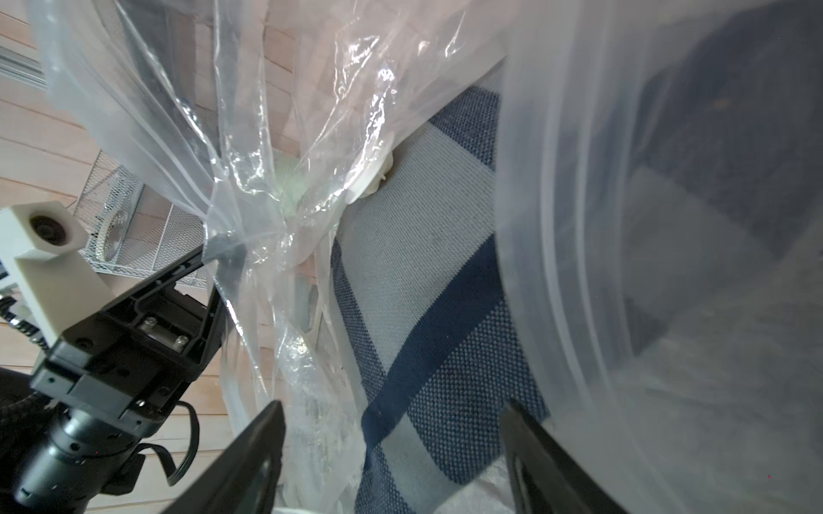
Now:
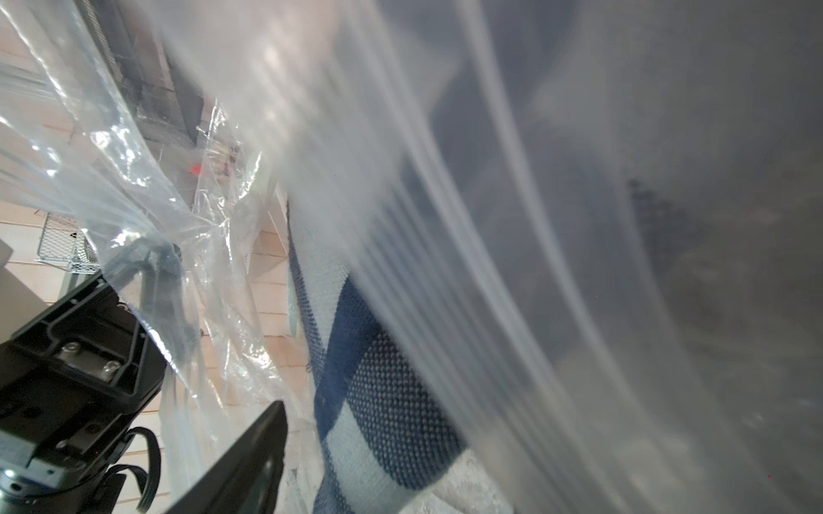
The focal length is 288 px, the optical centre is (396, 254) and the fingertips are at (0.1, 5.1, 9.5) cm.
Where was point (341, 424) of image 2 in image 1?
[398, 432]
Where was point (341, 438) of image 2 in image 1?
[398, 443]
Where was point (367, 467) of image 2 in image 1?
[423, 466]
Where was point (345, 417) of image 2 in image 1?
[404, 426]
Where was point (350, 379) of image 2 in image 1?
[413, 397]
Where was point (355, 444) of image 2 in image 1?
[412, 448]
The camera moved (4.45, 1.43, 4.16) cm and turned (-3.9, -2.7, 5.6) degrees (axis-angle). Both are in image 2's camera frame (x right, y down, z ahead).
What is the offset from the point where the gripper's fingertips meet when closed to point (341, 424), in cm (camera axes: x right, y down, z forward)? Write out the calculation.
Same point in image 1: (398, 432)
Lens distortion: small
Corrected for the turn = (398, 432) rotated by (3.9, 2.7, -5.6) degrees = (427, 405)
Shift in x = 427 - 341 = 86 px
Pixels from centre = 427 - 396 = 31 px
Depth = (focal length * move right - pixels from centre * move ahead) / shift = (288 * 4.45 - 31 * 4.16) / 86 = (1281.6 - 128.96) / 86 = 1152.64 / 86 = 13.4 cm
Right of the camera ~ -2.6 cm
Down from the camera ~ 7.4 cm
Offset = (right, down, depth) - fingertips = (-2.6, 7.4, 13.4) - (0.1, 5.1, 9.5) = (-2.7, 2.3, 3.9) cm
Between the fingers? no
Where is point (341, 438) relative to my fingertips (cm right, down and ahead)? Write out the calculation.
Same point in image 1: (398, 443)
Lens distortion: small
Corrected for the turn = (398, 443) rotated by (3.9, 2.7, -5.6) degrees = (428, 415)
Shift in x = 428 - 341 = 87 px
Pixels from centre = 428 - 396 = 32 px
Depth = (focal length * move right - pixels from centre * move ahead) / shift = (288 * 4.45 - 32 * 4.16) / 87 = (1281.6 - 133.12) / 87 = 1148.48 / 87 = 13.2 cm
Right of the camera ~ -2.5 cm
Down from the camera ~ 7.9 cm
Offset = (right, down, depth) - fingertips = (-2.5, 7.9, 13.2) - (0.1, 5.1, 9.5) = (-2.6, 2.8, 3.7) cm
Between the fingers? no
